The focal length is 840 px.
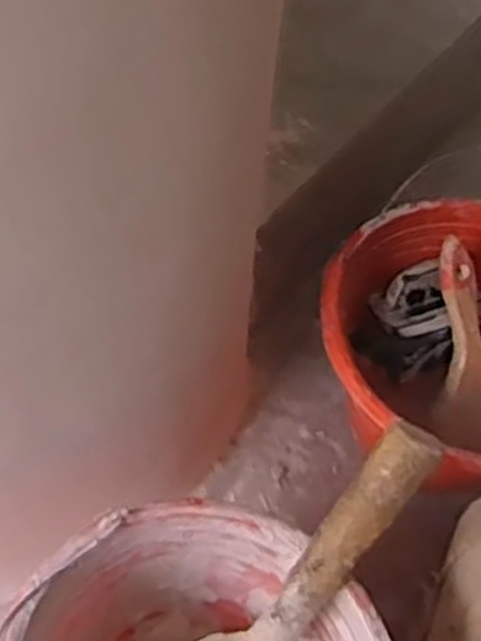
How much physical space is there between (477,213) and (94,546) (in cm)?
43.3

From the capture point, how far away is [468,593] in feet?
2.019

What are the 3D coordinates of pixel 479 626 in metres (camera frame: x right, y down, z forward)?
(0.160, 0.208, 0.599)

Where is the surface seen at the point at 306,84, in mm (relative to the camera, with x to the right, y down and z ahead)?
(59, -218, 788)

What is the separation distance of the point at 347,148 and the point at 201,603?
0.404 metres

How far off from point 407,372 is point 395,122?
0.237 meters

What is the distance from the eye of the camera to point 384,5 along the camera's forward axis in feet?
2.845

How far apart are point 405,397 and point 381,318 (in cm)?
7.6

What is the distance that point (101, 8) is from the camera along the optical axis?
1.190 ft

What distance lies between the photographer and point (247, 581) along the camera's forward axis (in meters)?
0.606

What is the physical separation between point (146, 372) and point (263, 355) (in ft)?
0.814

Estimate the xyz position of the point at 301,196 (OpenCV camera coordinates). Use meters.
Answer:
(0.053, -0.110, 0.762)

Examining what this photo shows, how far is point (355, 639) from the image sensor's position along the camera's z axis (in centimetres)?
55.0

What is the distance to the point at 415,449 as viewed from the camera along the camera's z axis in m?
0.494

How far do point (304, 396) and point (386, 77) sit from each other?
304 mm

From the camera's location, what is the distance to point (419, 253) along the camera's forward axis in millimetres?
765

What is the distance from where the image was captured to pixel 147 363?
566 mm

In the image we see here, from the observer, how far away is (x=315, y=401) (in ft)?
2.612

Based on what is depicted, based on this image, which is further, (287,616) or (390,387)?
(390,387)
